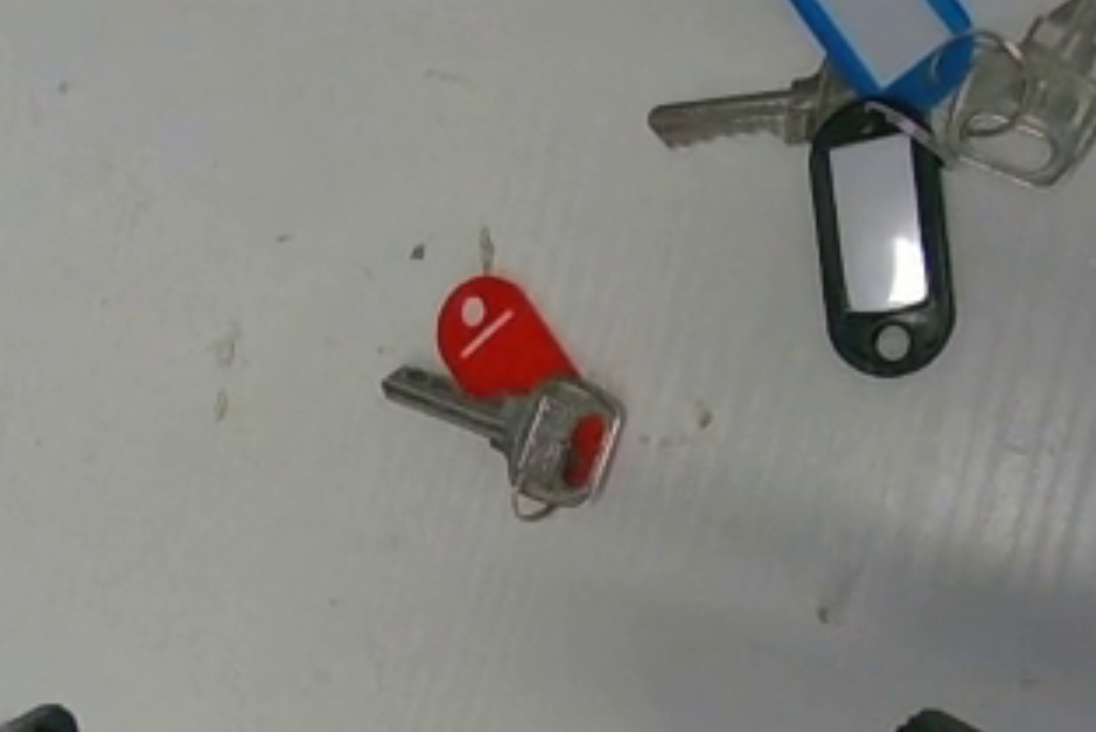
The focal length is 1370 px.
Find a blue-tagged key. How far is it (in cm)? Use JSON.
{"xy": [884, 12], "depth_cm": 23.7}
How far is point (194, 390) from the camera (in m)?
0.313
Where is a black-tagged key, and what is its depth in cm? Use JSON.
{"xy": [884, 222], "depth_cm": 23.7}
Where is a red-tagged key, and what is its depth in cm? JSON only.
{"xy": [491, 337], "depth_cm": 27.6}
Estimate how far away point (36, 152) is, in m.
0.332
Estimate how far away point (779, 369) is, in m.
0.251
